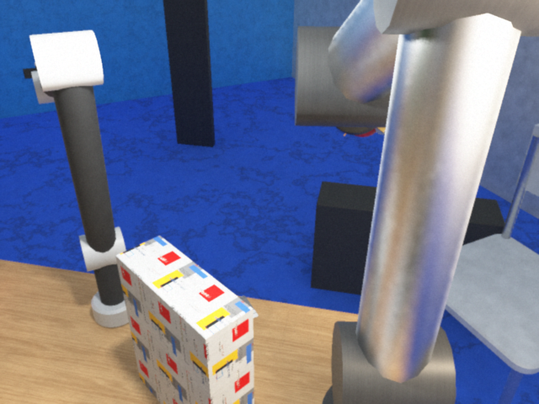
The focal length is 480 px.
**Question:** For the box located at (186, 328) and pixel (14, 259), which is farther from the camera?
(A) pixel (14, 259)
(B) the box located at (186, 328)
**Answer:** A

**Question:** What distance is pixel (537, 79) from the camera at?
(A) 6309 mm
(B) 2350 mm
(C) 1434 mm
(D) 3850 mm
**Answer:** B

**Question:** Where along the depth axis is pixel (472, 105), counting from the camera?
(A) 533 mm
(B) 1333 mm
(C) 337 mm
(D) 843 mm
**Answer:** C

**Question:** What's the z-distance of pixel (160, 247) from the camera?
(A) 571 mm
(B) 373 mm
**Answer:** A

